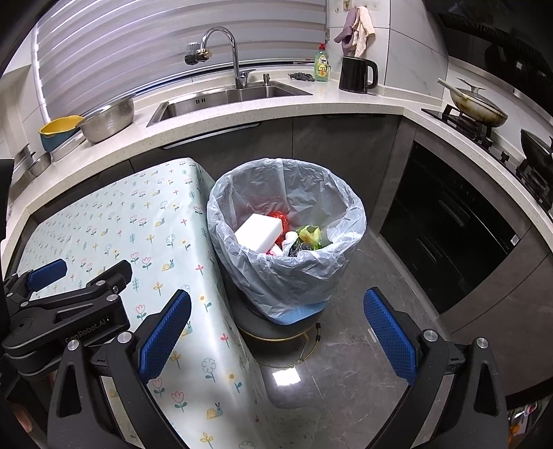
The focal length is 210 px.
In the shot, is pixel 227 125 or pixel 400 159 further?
pixel 400 159

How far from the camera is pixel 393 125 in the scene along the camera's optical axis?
724mm

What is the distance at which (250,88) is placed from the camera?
830 millimetres

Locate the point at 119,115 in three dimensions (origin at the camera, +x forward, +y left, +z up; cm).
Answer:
(51.0, 55.3, 40.9)

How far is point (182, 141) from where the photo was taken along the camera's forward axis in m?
0.506

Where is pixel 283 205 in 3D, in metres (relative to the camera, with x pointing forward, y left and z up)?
(0.494, -0.012, 0.062)

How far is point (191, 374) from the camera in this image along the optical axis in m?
0.172

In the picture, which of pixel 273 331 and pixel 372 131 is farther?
pixel 372 131

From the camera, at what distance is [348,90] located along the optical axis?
72.6 centimetres

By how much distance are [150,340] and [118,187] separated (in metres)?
0.517

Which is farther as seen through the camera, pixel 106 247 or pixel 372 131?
pixel 372 131

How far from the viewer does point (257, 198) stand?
18.28 inches

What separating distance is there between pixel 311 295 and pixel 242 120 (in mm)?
478

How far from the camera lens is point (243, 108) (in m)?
0.523

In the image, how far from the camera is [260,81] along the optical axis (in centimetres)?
89.4

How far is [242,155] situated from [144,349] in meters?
0.631

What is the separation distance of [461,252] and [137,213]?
1.047 metres
